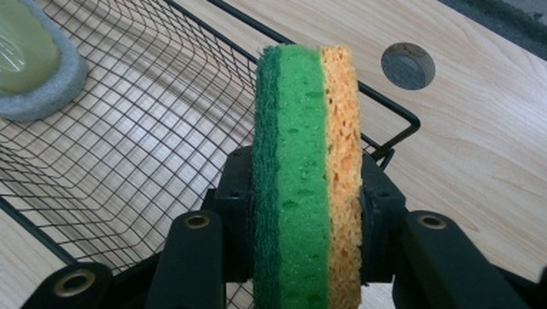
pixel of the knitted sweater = not found
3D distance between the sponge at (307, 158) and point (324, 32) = 23.8 cm
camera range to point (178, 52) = 26.7 cm
